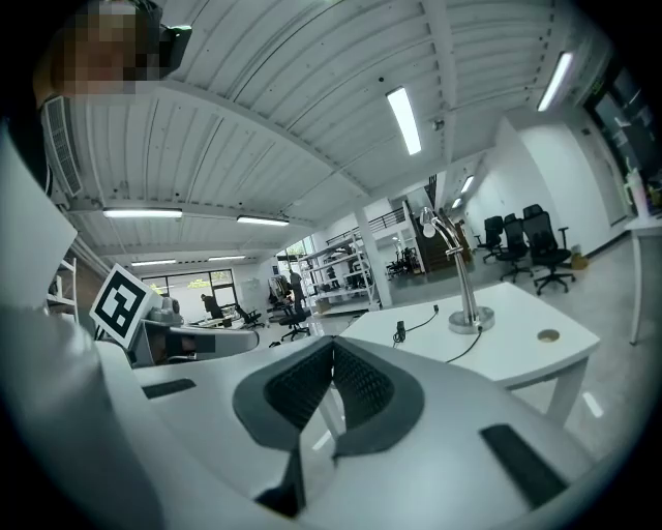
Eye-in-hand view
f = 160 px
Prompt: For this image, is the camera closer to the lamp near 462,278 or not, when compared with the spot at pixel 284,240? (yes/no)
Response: yes

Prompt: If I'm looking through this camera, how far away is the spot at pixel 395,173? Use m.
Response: 3.028m

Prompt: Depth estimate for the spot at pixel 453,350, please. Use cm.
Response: 31.1cm

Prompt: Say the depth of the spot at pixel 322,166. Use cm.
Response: 215.5cm

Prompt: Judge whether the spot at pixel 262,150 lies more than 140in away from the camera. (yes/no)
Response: no

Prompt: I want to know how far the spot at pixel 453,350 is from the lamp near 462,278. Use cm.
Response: 21.5cm

